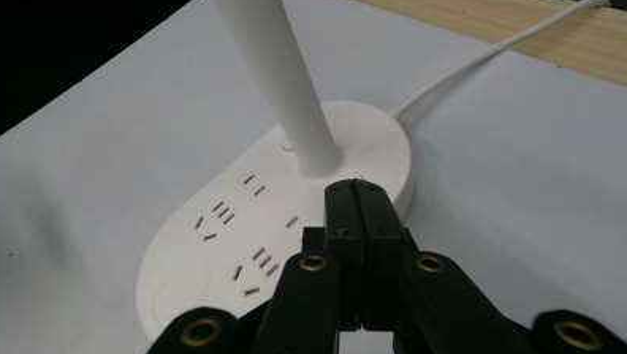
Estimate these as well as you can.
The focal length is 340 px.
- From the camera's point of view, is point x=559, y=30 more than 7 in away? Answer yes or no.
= yes
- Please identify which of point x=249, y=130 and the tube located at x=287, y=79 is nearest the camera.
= tube located at x=287, y=79
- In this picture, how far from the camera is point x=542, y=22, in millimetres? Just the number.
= 251
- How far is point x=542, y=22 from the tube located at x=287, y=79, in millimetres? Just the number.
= 223
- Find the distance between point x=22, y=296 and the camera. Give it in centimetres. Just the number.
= 25.4
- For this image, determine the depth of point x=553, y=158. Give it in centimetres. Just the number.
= 19.3
